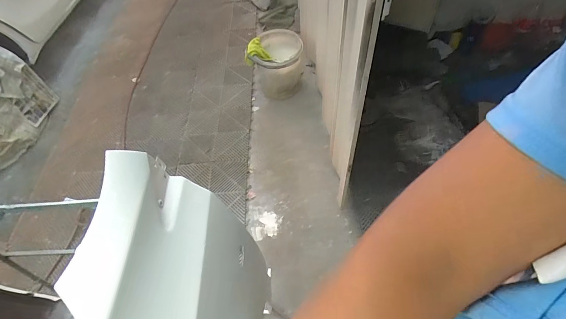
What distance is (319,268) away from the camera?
4.599 ft

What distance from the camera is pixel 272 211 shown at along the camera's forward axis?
5.267ft

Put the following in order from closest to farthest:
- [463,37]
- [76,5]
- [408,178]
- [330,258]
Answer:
[330,258]
[408,178]
[463,37]
[76,5]

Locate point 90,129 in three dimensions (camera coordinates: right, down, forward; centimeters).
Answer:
(-114.3, -17.8, 189.7)

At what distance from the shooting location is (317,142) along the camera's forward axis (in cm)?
197.8

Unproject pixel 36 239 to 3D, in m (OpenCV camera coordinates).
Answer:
(-1.240, 0.401, 1.605)

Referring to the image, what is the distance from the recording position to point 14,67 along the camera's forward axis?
178.5 cm

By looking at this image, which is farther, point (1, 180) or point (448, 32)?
point (448, 32)

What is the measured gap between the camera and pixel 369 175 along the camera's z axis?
1634 mm

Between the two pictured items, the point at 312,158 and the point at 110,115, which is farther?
the point at 110,115

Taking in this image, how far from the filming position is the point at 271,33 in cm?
179.1

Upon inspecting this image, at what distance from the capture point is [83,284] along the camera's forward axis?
17.46 inches

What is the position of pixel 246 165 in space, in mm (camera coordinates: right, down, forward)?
(-202, 35, 1756)

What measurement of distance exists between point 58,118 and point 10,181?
1.410 feet

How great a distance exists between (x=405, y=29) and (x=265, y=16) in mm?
1105

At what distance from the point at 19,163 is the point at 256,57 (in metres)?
1.489

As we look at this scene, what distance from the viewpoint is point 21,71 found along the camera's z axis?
5.948 ft

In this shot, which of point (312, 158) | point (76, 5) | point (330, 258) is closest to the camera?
point (330, 258)

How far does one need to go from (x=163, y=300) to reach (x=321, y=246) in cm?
99.3

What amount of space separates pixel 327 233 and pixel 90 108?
63.28 inches

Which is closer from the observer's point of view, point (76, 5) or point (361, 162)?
point (361, 162)

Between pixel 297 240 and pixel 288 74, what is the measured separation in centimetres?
92.1

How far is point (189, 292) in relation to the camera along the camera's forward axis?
584mm
